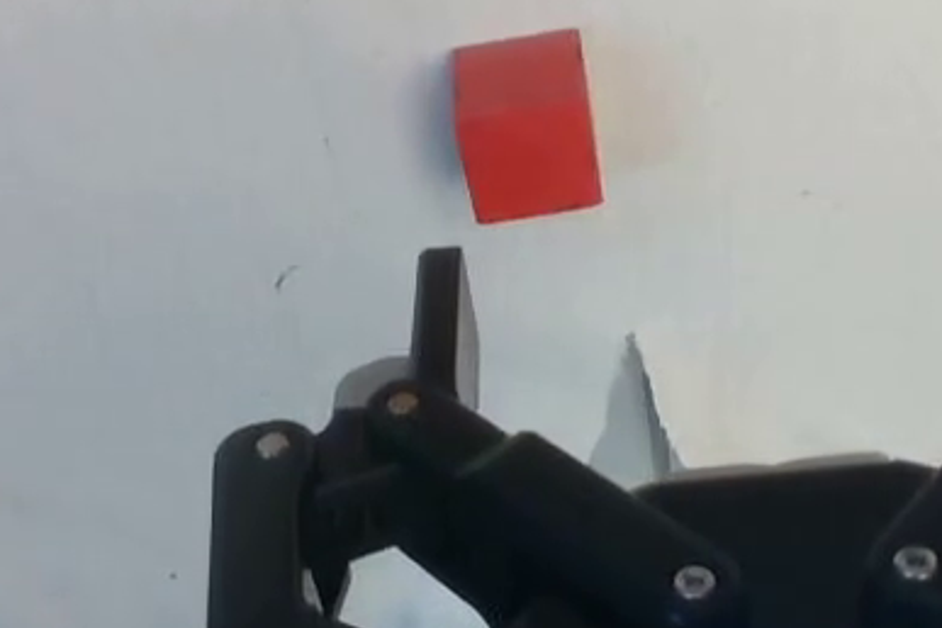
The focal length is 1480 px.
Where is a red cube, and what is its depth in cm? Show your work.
Position in the image: (524, 127)
Opposite edges: (510, 40), (539, 215)
Size in the image = √((539 - 510)² + (215 - 40)²) = 177 px
True size ≈ 6.6 cm
Depth = focal length × true size / size in the image = 1480 × 6.6 / 177 = 55.2 cm
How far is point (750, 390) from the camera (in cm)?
70.1
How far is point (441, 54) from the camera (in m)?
0.569
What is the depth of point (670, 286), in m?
0.654
